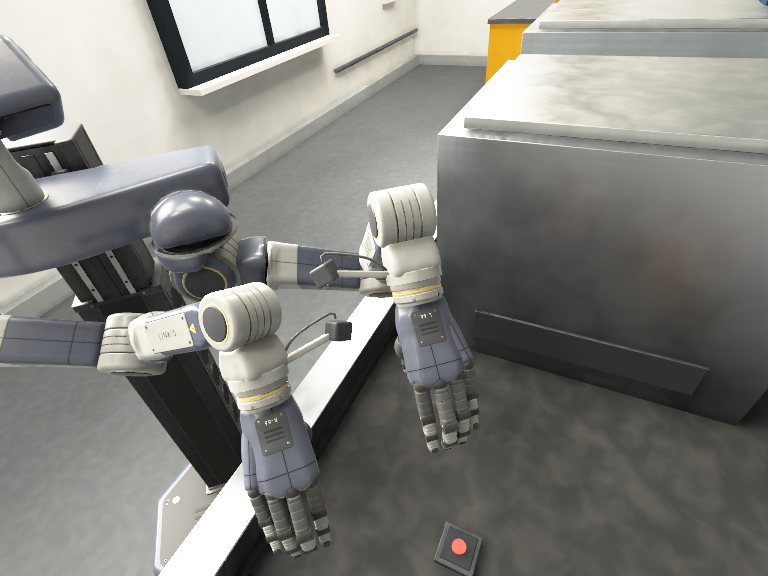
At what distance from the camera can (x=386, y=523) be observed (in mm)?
633

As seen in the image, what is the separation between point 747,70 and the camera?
0.685 meters

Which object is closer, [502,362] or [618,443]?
[618,443]

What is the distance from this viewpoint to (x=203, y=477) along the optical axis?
1256 mm

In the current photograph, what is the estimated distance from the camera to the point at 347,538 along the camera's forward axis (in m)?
0.621

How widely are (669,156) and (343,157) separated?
3596 millimetres

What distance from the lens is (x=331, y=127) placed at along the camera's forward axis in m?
4.519

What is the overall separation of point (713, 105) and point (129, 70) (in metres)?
3.117

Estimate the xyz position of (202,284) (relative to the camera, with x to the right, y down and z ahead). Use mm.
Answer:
(-279, -5, 642)

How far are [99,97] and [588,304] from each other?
2982 millimetres

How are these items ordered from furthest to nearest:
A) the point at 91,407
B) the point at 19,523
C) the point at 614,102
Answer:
the point at 91,407 > the point at 19,523 > the point at 614,102

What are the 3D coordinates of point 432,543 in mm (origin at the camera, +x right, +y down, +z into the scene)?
(71, 372, 608)

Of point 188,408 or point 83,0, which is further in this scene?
point 83,0

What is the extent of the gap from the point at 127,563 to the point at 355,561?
126.2 centimetres

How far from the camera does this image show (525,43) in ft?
3.331

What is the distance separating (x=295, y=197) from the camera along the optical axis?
333.1cm

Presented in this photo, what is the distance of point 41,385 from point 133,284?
68.55 inches

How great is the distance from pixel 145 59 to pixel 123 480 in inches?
99.84

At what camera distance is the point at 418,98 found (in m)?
5.082

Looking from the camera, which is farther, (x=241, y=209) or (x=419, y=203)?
(x=241, y=209)

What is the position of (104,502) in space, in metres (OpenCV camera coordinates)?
(-1.046, 0.803, 1.562)

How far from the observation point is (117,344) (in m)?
0.608

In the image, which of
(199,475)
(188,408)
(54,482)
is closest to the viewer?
(188,408)
